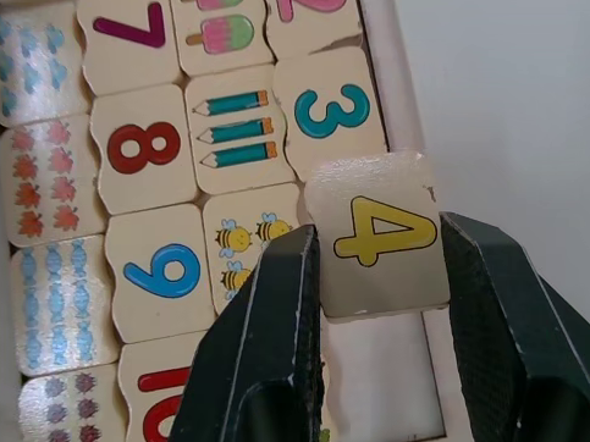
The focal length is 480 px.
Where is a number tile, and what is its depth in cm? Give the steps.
Location: (370, 204)
Edge pixels: (364, 157), (387, 313)
Span in pixels = √((387 - 364)² + (313 - 157)²) = 158 px
True span ≈ 3.3 cm
Distance from the camera = focal length × true span / span in pixels = 480 × 3.3 / 158 = 10.0 cm
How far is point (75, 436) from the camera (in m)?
0.13
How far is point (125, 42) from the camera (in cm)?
14.0
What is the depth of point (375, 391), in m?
0.13
